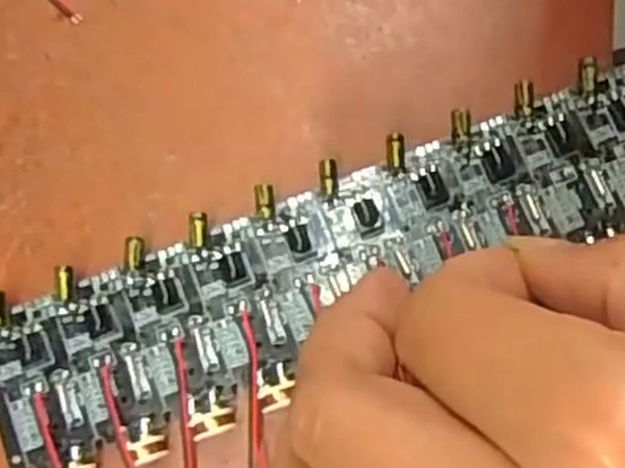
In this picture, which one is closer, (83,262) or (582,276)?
(582,276)

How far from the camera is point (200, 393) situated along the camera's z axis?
0.19m

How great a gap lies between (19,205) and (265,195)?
5.8cm

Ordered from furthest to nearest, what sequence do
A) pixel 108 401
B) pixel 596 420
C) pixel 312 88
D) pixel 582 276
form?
pixel 312 88
pixel 108 401
pixel 582 276
pixel 596 420

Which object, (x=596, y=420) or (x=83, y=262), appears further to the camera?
(x=83, y=262)

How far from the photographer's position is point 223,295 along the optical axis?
19.3 cm

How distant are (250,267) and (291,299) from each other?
1.2 cm

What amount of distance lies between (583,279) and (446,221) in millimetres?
41

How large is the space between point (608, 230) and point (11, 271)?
0.443 feet

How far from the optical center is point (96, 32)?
0.21 metres

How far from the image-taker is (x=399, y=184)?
19.7cm

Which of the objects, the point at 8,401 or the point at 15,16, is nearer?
the point at 8,401

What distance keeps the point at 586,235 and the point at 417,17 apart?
0.07 meters

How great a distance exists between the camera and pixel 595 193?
19.3 centimetres

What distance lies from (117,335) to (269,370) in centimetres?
3.5

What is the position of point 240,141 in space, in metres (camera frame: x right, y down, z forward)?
(-0.017, -0.022, 0.207)

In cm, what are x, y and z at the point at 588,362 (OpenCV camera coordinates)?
(4.0, 1.8, 12.2)

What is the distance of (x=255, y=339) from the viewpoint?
0.19 m

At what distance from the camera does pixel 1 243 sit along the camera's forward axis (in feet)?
0.66

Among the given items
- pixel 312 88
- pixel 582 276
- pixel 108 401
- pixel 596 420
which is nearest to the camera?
pixel 596 420

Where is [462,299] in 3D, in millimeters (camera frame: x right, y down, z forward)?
(25, 11, 144)

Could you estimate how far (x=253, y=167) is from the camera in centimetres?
20.5

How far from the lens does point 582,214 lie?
192 millimetres
